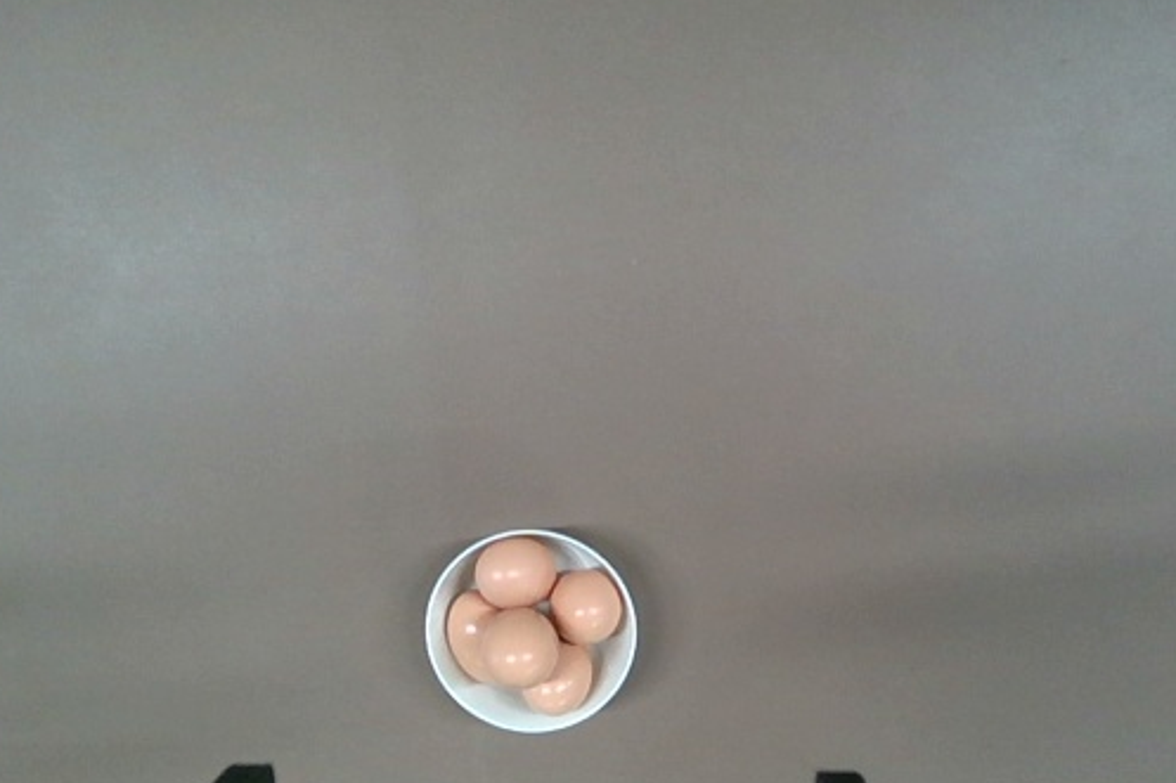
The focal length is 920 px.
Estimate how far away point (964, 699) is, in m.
0.568
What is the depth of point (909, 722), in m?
0.570
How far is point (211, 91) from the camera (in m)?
0.515
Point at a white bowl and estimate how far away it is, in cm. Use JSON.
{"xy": [500, 708], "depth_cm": 52.8}
